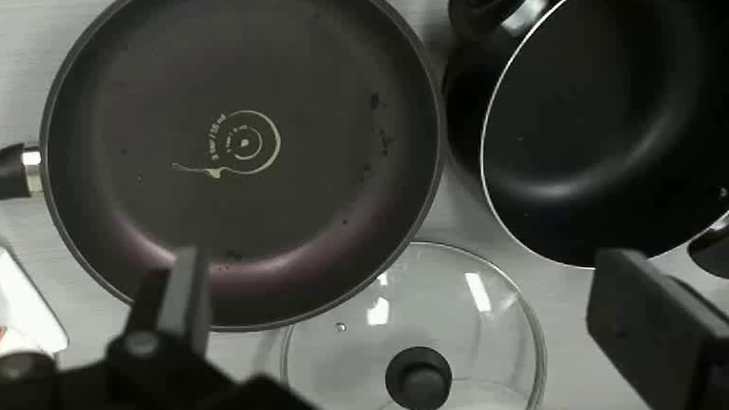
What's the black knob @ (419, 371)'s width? approx. 0.057 metres
